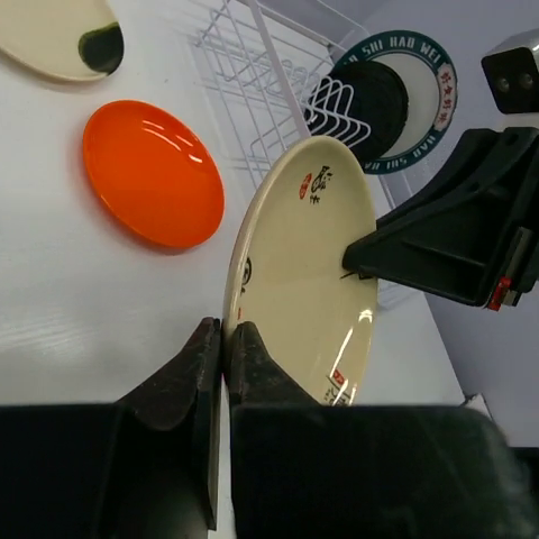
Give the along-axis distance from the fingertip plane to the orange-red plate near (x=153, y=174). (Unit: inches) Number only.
9.9
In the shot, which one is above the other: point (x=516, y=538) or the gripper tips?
the gripper tips
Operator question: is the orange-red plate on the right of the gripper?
no
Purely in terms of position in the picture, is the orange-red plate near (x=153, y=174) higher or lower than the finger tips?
higher
